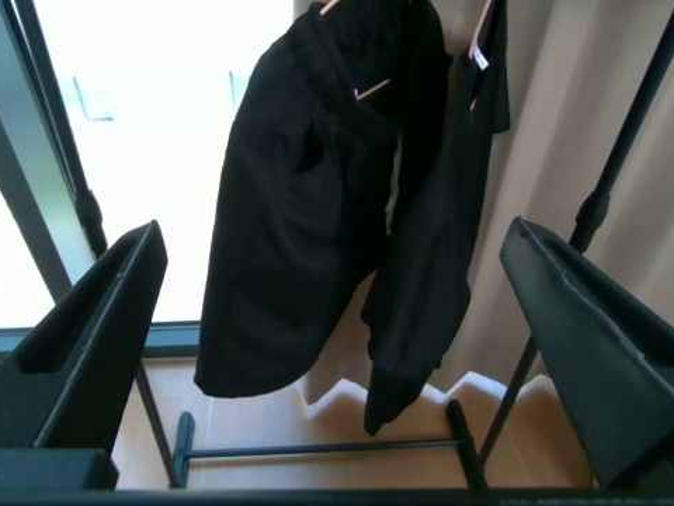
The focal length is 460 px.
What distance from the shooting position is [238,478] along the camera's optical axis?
3.853ft

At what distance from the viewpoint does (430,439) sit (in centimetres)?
129.6

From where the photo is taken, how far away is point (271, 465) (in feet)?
3.964

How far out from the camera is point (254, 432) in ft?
4.200

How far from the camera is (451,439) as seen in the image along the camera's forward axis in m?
1.299

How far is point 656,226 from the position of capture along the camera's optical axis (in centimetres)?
97.9

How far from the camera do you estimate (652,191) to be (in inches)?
37.05

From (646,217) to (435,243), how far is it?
2.275 feet

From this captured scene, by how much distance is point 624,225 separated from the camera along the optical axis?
3.248ft

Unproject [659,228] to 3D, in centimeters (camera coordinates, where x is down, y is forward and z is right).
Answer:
(-5.1, 98.0, 66.3)

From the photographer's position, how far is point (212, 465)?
119.7 centimetres

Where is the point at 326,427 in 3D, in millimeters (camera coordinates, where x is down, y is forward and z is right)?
(503, 1298, -33)

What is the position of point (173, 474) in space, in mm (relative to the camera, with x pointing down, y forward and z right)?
(573, 1133, -424)
